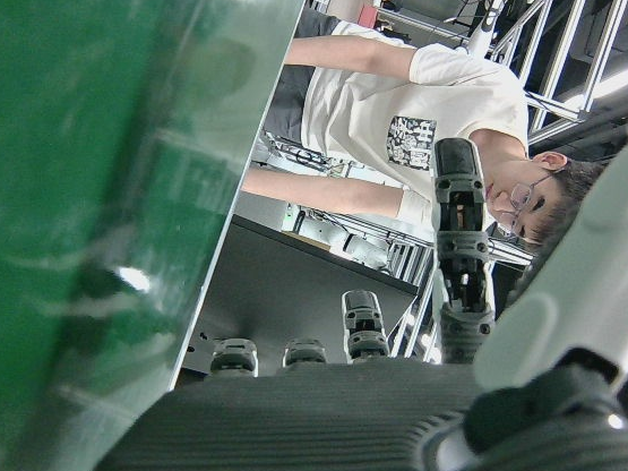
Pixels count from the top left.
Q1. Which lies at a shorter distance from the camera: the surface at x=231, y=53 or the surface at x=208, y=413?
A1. the surface at x=208, y=413

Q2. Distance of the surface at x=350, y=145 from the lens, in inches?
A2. 51.4 inches

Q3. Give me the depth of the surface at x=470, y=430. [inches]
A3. 3.2 inches

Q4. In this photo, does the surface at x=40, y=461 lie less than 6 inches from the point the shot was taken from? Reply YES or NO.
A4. YES

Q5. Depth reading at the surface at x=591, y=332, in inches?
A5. 2.9 inches

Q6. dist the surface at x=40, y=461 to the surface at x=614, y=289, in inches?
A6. 4.6 inches

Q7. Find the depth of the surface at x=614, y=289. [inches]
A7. 2.9 inches

